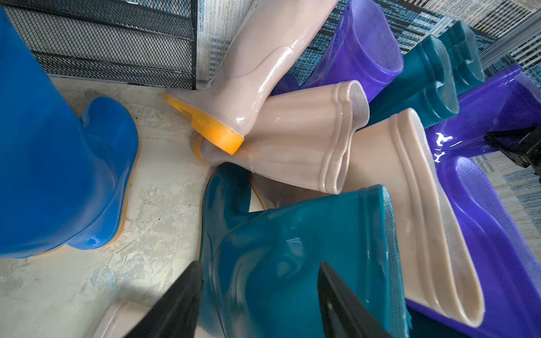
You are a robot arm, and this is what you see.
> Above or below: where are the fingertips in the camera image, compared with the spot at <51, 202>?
Below
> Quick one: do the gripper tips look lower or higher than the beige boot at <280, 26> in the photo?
Lower
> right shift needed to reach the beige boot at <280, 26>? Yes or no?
Yes
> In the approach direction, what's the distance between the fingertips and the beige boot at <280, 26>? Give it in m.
0.228m
